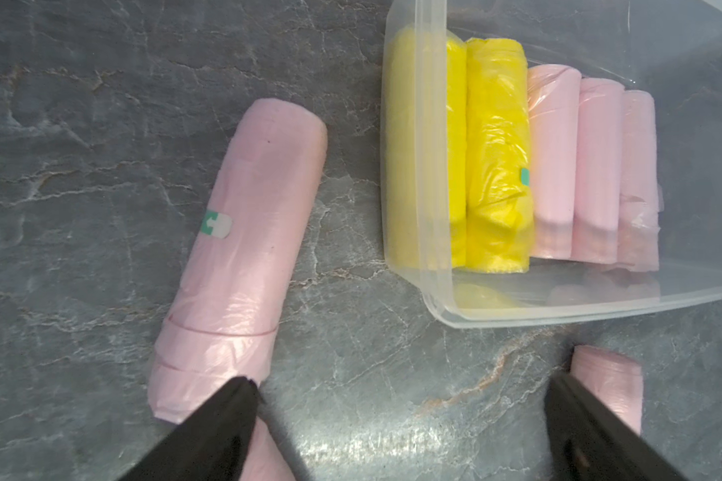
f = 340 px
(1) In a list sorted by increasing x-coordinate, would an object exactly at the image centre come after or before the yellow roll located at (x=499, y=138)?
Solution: Before.
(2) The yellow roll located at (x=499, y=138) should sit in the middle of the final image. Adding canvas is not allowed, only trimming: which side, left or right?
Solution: Left.
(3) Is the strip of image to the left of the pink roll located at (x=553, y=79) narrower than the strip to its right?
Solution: No.
